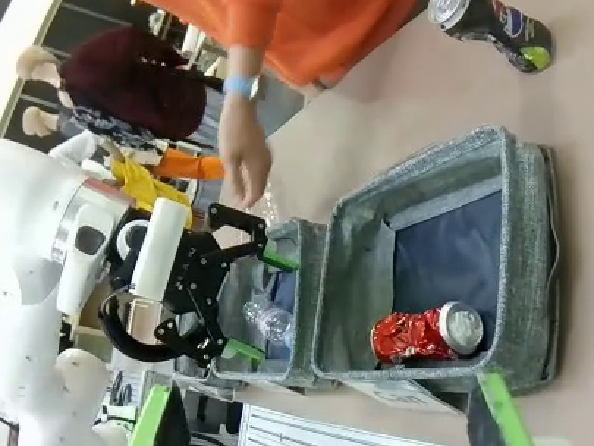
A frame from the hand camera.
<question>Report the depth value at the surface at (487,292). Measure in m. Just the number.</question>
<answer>0.485</answer>
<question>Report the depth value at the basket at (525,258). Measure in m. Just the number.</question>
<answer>0.393</answer>
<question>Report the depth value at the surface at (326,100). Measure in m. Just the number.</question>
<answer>0.975</answer>
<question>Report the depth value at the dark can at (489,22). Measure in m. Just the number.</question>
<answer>0.455</answer>
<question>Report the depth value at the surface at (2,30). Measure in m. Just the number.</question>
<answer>5.401</answer>
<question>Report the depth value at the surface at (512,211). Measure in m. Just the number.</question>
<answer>0.396</answer>
